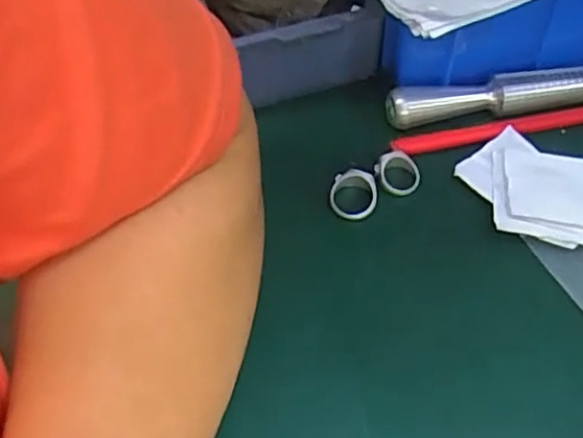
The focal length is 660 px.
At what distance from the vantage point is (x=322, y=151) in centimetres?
35.4

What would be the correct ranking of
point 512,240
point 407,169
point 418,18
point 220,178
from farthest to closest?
point 407,169 → point 512,240 → point 418,18 → point 220,178

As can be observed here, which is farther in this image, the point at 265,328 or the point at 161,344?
the point at 265,328

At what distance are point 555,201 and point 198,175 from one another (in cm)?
17.6

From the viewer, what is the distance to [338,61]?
0.36 meters

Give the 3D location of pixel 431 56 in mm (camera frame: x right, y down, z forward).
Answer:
(79, -91, 363)

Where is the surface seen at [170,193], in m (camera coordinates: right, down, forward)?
(-0.041, -0.009, 0.234)

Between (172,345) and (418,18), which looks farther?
(418,18)

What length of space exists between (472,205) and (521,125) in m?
0.06

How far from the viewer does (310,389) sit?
27.5 centimetres

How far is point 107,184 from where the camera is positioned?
21.2 cm

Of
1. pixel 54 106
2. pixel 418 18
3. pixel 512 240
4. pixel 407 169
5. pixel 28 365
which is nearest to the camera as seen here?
pixel 54 106

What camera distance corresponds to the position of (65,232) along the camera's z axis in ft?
0.72

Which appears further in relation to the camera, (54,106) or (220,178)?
(220,178)

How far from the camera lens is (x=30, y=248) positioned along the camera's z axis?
22.0cm

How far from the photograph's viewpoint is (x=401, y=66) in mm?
362

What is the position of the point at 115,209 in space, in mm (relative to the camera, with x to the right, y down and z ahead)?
(-57, -3, 222)

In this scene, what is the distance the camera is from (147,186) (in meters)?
0.22

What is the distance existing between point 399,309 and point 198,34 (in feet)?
0.49

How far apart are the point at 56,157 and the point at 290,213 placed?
0.16 meters

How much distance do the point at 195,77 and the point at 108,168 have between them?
0.133ft

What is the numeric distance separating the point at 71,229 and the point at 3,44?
0.07 meters

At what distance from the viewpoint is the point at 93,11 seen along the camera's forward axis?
0.589 feet
